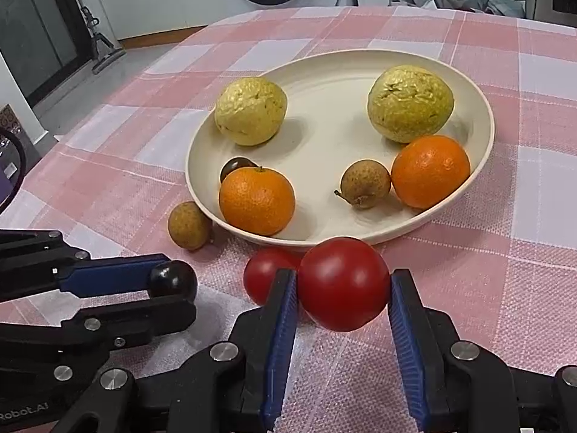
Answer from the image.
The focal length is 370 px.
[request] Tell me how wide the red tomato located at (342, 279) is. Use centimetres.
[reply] around 3.0 centimetres
